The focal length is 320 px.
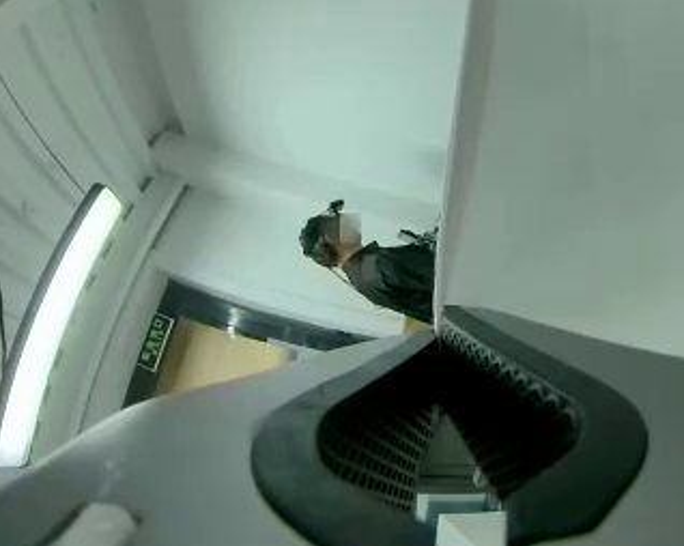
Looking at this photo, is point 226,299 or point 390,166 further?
point 226,299

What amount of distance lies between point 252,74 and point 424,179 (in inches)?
43.30

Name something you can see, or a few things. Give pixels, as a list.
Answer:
- cloth (646, 65)

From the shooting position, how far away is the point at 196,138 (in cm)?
209.9

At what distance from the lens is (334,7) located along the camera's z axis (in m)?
0.964

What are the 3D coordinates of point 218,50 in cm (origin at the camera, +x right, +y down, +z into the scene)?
(-66.4, -100.0, 133.7)

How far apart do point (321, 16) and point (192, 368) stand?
89.65 inches

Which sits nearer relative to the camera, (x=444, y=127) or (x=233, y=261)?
(x=444, y=127)

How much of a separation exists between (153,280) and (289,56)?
5.610ft

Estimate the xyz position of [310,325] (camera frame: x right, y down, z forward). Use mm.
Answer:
(-218, 368, 2424)

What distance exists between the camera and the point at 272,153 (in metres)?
1.985

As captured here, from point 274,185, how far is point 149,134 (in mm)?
939

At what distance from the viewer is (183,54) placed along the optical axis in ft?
4.683

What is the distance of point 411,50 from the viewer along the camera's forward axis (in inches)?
40.73

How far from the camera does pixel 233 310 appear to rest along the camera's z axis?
95.91 inches

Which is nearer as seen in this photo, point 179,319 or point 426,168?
point 426,168

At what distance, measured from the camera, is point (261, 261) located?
223.0 centimetres

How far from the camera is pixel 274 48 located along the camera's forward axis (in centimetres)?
123.3
